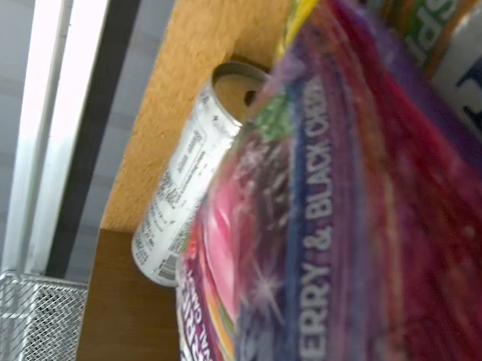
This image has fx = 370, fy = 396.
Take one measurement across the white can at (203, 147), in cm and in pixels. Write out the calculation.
Actual span ~ 14.3 cm
Edges: (147, 276), (241, 63)
Apparent span = sqrt((241 - 147)**2 + (276 - 63)**2) = 233 px
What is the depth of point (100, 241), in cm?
29.1
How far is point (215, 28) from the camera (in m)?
0.187
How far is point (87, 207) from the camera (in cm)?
29.4
